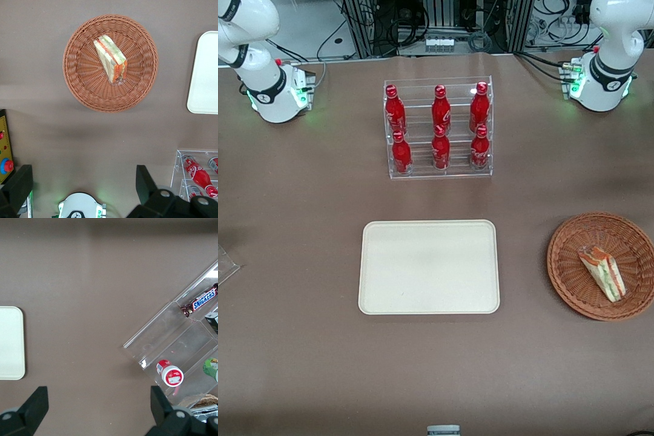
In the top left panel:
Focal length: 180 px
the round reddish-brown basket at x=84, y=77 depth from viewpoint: 59.5 cm
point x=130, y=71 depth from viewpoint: 59.1 cm
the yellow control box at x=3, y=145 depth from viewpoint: 61.4 cm
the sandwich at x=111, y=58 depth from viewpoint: 48.7 cm
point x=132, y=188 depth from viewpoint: 72.7 cm
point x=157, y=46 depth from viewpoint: 58.4 cm
